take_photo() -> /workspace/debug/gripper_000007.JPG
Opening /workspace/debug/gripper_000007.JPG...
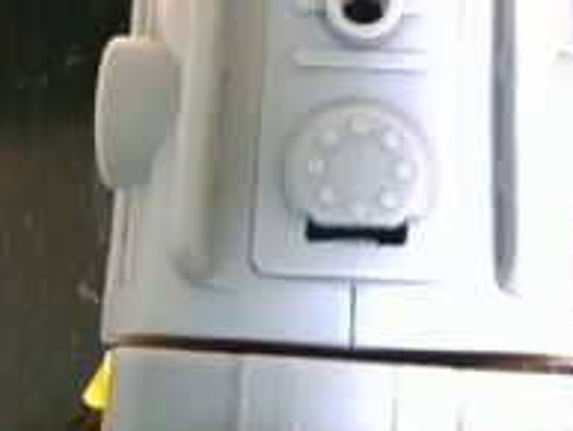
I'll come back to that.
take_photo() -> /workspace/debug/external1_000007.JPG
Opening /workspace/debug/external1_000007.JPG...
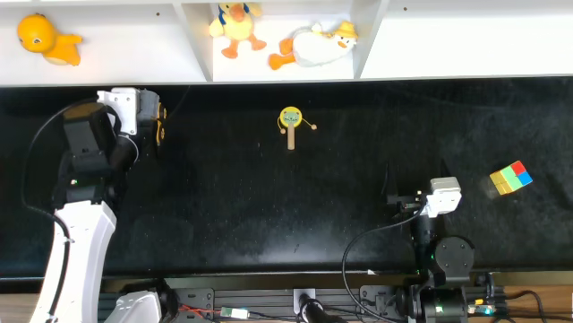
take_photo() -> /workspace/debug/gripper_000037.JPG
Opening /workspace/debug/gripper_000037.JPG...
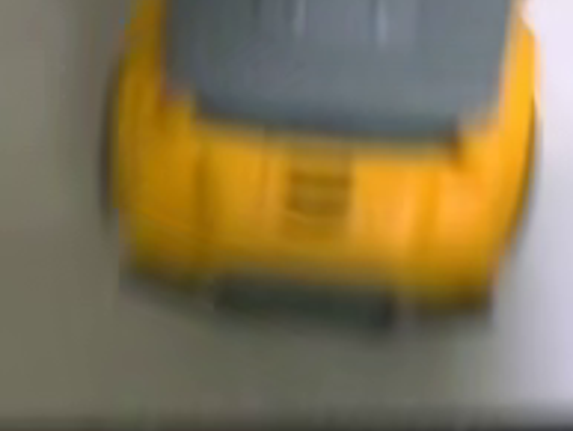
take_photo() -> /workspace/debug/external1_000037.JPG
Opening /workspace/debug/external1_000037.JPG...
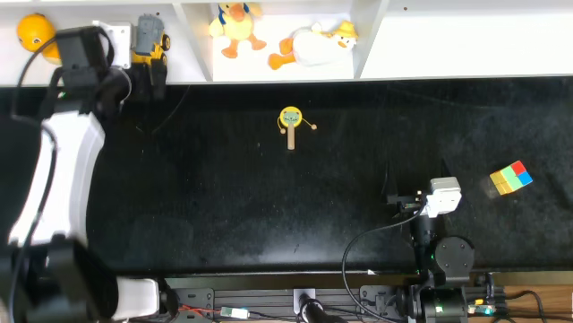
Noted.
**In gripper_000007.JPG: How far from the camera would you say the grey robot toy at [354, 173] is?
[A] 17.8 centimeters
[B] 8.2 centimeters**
B

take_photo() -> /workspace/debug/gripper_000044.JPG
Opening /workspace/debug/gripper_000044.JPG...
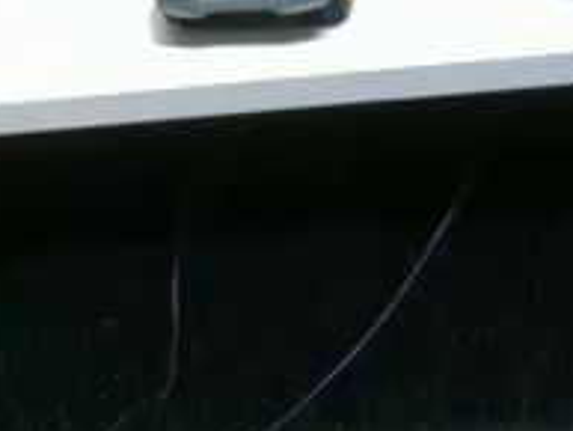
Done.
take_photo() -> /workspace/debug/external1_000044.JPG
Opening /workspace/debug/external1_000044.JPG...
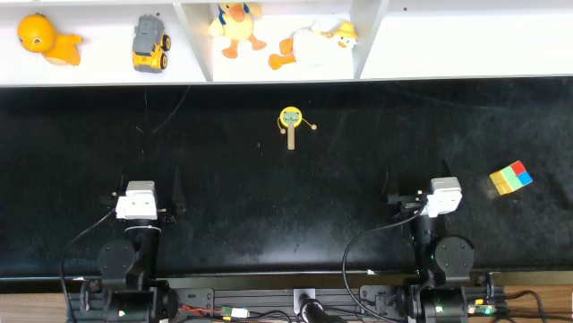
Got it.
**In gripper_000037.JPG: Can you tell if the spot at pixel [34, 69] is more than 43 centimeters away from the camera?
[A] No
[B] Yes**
A

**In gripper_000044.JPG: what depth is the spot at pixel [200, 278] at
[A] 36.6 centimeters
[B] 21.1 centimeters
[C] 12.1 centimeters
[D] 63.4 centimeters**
A

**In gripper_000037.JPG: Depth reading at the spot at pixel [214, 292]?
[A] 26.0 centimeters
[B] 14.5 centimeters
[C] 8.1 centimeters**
B

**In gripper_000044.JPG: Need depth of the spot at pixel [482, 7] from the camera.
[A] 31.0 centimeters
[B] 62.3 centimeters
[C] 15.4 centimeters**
A

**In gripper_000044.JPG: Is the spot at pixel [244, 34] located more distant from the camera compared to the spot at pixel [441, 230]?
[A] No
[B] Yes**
A

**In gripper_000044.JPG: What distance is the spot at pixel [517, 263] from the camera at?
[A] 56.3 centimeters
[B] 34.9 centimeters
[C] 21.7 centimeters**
B

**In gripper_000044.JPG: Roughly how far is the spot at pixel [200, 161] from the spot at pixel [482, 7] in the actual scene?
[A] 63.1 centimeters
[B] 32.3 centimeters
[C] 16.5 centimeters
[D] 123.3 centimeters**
C

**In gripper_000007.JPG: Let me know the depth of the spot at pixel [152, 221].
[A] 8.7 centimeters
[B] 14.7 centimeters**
A

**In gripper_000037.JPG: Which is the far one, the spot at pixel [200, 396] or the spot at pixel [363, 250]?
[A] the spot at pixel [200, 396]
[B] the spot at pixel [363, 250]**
A

